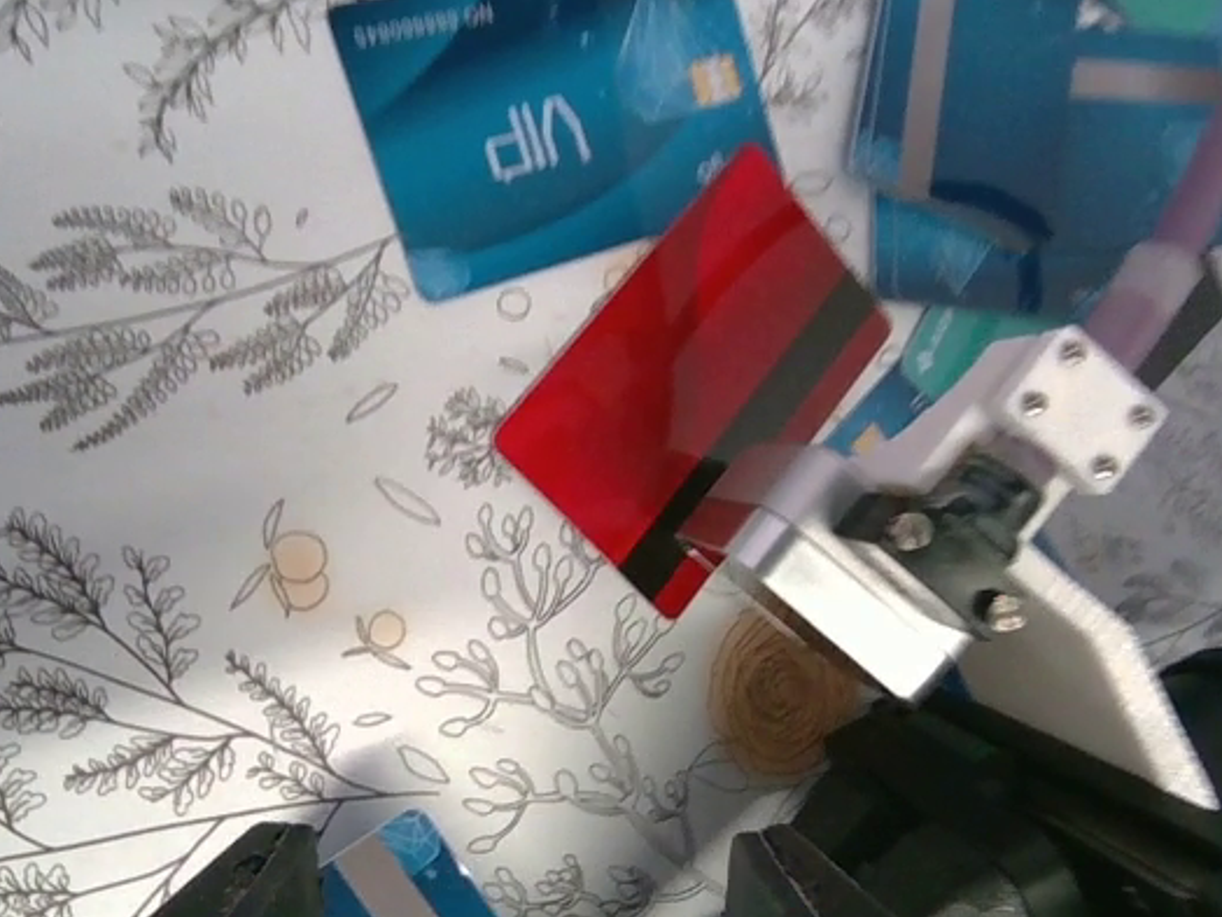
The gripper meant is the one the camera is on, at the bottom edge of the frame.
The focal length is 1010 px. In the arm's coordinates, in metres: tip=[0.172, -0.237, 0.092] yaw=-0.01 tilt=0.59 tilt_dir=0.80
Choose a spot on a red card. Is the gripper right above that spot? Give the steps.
Red card: at (714, 362)
Where the gripper would land: (319, 706)
Error right in the picture ≈ 0.081 m
Error up in the picture ≈ 0.063 m
Picture right, in the arm's axes = (cos(yaw), sin(yaw)) = (cos(-0.01), sin(-0.01)) = (1.000, -0.010)
Picture up, in the arm's axes = (-sin(yaw), cos(yaw)) = (0.010, 1.000)
Move = error right * picture right + error up * picture up = 0.081 * (1.000, -0.010) + 0.063 * (0.010, 1.000) = (0.082, 0.062) m
New position = tip + move = (0.172, -0.237) + (0.082, 0.062) = (0.254, -0.175) m
Distance to move = sqrt(0.082^2 + 0.062^2) = 0.103 m
Lined up (within 0.02 m)? 0.103 >= 0.02, so no
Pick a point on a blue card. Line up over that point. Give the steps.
Blue card: at (558, 85)
Where the gripper would land: (319, 706)
Error right in the picture ≈ 0.047 m
Error up in the picture ≈ 0.113 m
Picture right, in the arm's axes = (cos(yaw), sin(yaw)) = (cos(-0.01), sin(-0.01)) = (1.000, -0.010)
Picture up, in the arm's axes = (-sin(yaw), cos(yaw)) = (0.010, 1.000)
Move = error right * picture right + error up * picture up = 0.047 * (1.000, -0.010) + 0.113 * (0.010, 1.000) = (0.048, 0.113) m
New position = tip + move = (0.172, -0.237) + (0.048, 0.113) = (0.220, -0.124) m
Distance to move = sqrt(0.048^2 + 0.113^2) = 0.123 m
Lined up already (within 0.02 m)? 0.123 >= 0.02, so no
